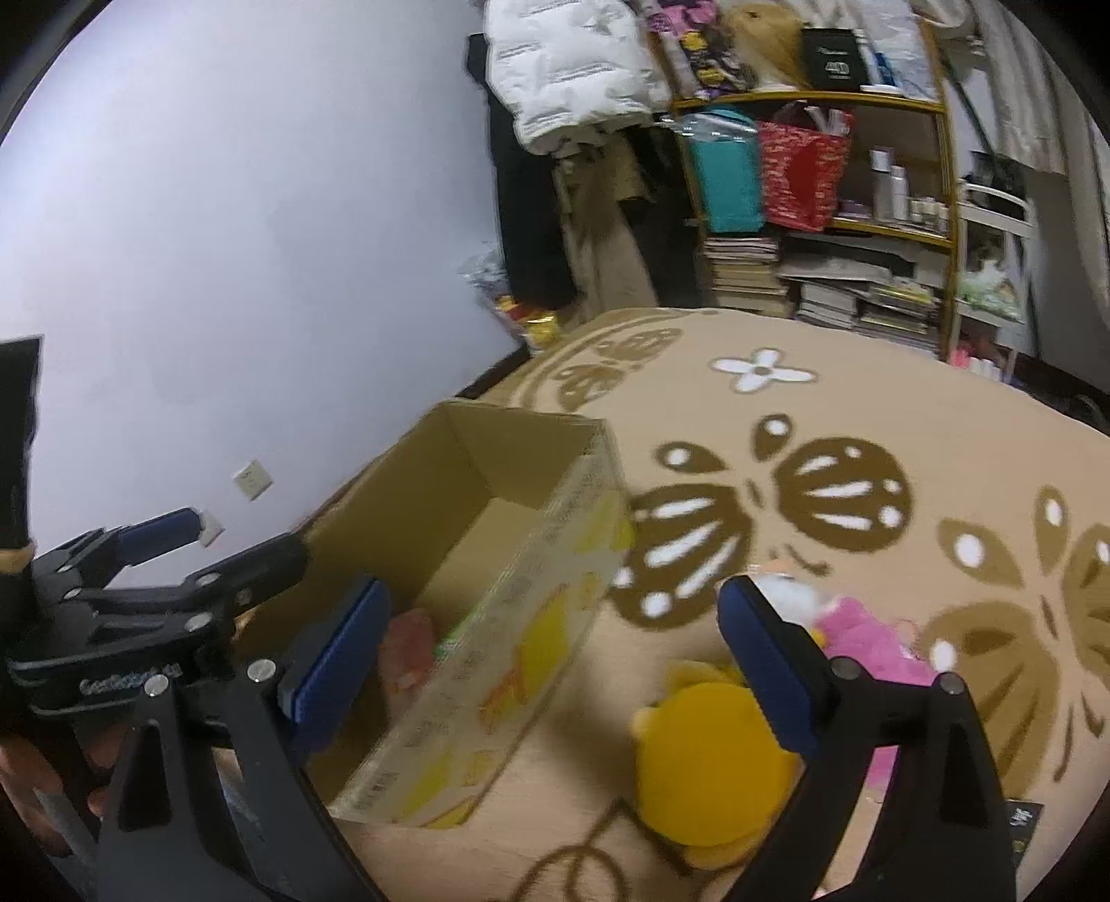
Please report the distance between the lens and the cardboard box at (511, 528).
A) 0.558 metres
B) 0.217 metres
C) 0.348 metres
C) 0.348 metres

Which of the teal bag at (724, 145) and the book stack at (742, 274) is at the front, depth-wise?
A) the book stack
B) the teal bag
B) the teal bag

